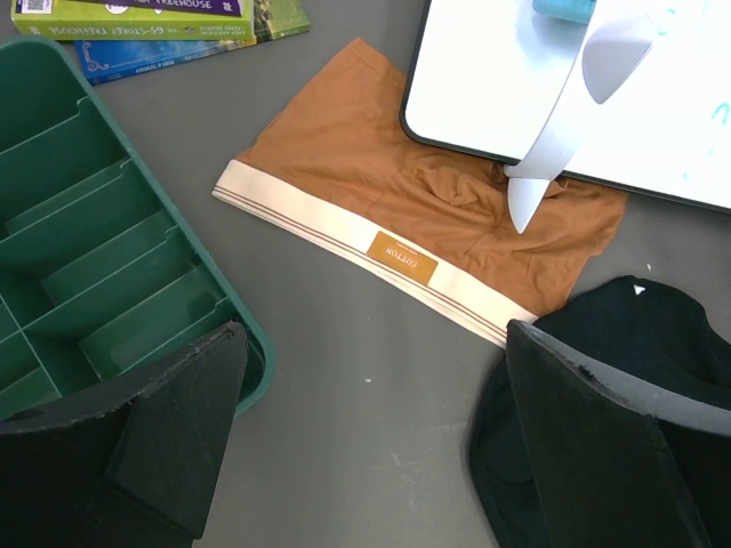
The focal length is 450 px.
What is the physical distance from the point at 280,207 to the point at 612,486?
337 mm

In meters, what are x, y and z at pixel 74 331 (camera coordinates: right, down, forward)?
(-0.214, 0.041, 0.319)

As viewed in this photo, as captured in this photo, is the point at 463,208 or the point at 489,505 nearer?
the point at 489,505

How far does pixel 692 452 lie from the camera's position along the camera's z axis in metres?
0.060

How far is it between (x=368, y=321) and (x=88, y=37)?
357 mm

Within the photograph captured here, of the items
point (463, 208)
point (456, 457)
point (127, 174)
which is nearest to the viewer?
point (127, 174)

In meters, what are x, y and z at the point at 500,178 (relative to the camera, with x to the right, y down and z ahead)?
(0.114, -0.084, 0.391)

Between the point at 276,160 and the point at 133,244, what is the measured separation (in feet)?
0.450

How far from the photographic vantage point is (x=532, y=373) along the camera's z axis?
0.403ft

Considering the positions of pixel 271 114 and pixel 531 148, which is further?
pixel 271 114

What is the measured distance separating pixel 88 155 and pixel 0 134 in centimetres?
6.6

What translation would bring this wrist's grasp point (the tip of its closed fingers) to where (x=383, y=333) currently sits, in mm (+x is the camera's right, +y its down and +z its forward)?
(9, 29, 214)

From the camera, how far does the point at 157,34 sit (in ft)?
1.311

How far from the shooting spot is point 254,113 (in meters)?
0.406

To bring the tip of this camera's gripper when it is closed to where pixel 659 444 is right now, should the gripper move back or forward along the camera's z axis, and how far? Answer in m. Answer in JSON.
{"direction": "back", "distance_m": 0.082}

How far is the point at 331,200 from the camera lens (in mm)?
384

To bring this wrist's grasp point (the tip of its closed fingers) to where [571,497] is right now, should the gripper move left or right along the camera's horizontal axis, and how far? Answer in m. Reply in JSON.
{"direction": "right", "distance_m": 0.043}

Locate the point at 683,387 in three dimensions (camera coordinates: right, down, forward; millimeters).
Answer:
(261, 94, 369)

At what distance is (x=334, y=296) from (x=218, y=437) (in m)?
0.246

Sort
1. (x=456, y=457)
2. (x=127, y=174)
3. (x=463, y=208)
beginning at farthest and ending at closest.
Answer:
(x=463, y=208) > (x=456, y=457) > (x=127, y=174)

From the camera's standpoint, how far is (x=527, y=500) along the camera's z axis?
334mm

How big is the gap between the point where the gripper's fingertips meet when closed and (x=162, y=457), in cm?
7.5

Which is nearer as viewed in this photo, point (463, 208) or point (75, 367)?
point (75, 367)

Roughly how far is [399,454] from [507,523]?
0.307ft

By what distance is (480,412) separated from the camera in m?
0.352

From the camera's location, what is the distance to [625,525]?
78 millimetres

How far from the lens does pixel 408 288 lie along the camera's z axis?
0.373m
